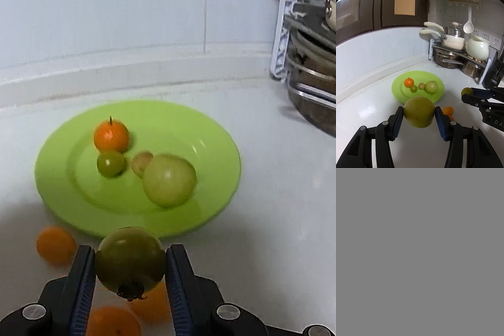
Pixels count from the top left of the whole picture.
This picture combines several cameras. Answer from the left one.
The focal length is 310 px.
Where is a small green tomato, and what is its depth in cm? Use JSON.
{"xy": [130, 259], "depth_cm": 11.0}
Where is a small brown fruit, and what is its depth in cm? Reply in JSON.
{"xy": [141, 162], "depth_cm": 30.9}
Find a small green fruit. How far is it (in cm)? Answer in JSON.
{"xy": [111, 164], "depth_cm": 31.5}
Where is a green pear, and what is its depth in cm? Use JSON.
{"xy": [169, 180], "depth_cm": 26.8}
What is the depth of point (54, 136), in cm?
36.4
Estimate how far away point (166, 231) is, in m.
0.258
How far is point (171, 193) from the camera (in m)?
0.269
